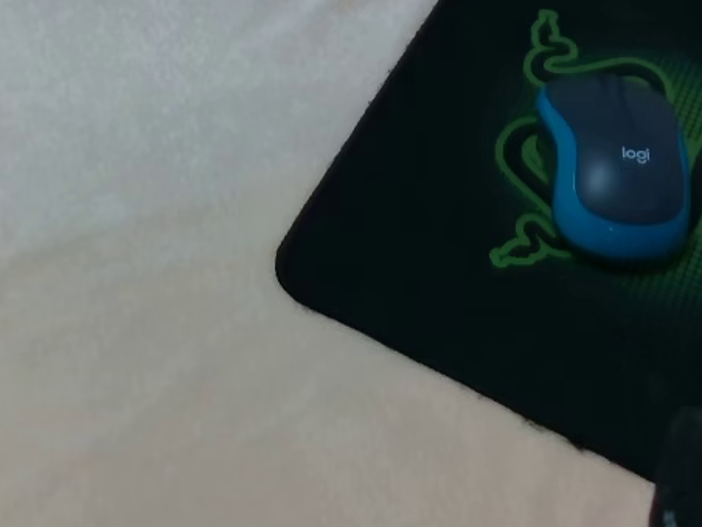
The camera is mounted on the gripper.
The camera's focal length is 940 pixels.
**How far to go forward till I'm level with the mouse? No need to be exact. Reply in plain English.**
The gripper's remaining advance to be level with the mouse is 25 centimetres.

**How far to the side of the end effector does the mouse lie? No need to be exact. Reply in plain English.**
Seen from the wrist camera, the mouse is offset from the fingertips by 15 centimetres right.

